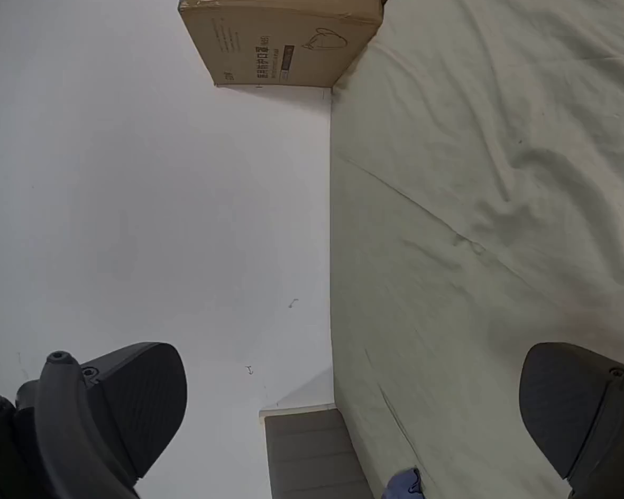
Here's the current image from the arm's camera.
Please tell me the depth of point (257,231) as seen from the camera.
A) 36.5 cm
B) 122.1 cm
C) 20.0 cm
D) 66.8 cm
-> B
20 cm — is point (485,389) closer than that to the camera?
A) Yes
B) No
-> B
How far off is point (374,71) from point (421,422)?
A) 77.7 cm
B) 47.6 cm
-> A
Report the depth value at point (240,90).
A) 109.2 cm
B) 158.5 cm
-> A
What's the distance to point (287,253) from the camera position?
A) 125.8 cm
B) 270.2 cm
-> A
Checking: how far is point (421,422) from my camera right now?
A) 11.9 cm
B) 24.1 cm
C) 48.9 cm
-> C
